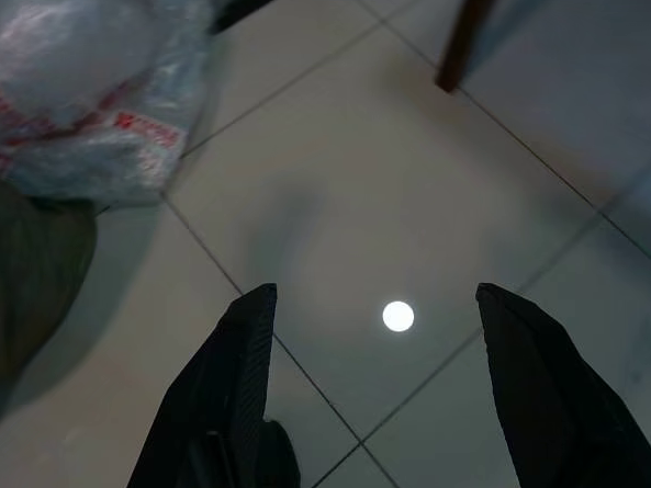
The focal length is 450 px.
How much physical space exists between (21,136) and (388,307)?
59.9 centimetres

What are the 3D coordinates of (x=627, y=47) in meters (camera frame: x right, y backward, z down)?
(0.596, -0.867, -0.388)

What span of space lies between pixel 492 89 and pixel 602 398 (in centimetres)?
87.0

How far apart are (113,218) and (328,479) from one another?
1.767 feet

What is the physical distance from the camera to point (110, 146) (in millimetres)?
696

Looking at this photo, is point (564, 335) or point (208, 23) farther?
point (208, 23)

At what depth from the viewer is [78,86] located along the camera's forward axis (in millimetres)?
618

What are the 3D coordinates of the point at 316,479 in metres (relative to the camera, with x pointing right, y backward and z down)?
(-0.012, -0.618, 0.328)

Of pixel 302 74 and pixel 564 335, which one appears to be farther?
pixel 302 74

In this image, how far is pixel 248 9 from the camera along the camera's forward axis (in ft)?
2.910

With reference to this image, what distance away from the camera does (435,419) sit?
0.634 metres

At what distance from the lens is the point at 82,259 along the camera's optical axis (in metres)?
0.720

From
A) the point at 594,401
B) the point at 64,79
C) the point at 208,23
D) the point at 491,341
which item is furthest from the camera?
the point at 208,23

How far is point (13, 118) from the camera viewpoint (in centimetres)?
60.7

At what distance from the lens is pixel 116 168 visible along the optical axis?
2.336 ft

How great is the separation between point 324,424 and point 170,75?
0.618 metres

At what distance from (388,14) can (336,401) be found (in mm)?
739

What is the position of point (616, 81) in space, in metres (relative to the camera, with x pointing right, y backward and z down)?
(0.558, -0.842, -0.312)

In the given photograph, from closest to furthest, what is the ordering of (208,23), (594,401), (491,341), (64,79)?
(594,401) < (491,341) < (64,79) < (208,23)

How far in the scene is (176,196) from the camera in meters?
0.766

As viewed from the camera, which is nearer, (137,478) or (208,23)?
(137,478)

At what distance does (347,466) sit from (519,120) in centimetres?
66.1

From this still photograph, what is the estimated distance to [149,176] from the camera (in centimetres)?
72.1
